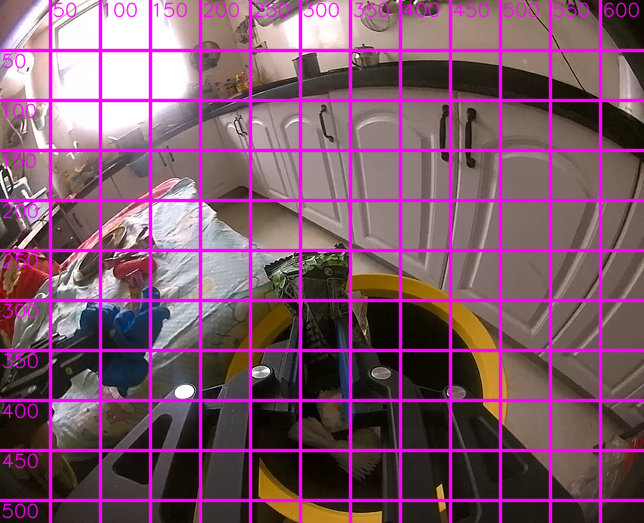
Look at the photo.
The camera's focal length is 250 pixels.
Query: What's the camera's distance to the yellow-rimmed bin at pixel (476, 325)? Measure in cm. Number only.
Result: 21.6
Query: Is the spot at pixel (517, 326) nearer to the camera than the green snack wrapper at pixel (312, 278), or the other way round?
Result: green snack wrapper at pixel (312, 278)
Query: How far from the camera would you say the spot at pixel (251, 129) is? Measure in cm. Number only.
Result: 112.6
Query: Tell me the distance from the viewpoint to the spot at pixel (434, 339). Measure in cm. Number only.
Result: 26.0
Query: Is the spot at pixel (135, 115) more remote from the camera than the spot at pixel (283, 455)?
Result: yep
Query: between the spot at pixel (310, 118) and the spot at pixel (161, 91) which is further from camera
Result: spot at pixel (161, 91)
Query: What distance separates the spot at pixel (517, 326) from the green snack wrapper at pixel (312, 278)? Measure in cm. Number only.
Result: 69.8
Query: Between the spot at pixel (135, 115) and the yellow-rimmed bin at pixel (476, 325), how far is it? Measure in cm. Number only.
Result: 243.9
